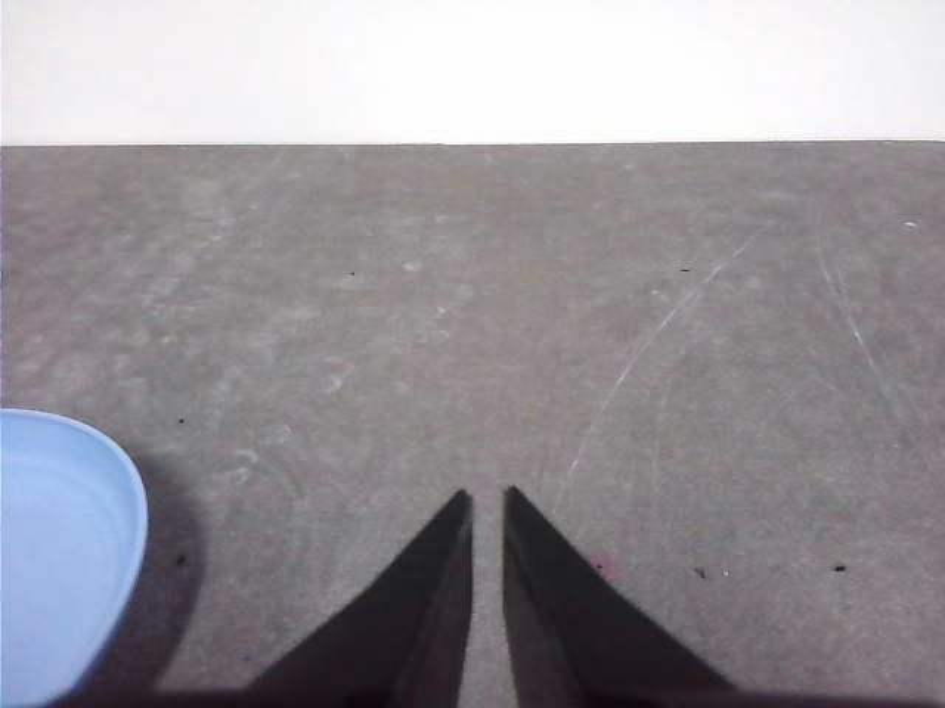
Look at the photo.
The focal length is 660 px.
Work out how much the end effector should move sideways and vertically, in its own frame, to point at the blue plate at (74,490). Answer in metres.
Move 0.166 m left and 0.077 m down.
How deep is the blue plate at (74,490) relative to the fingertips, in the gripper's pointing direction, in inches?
The blue plate at (74,490): 5.0 in.
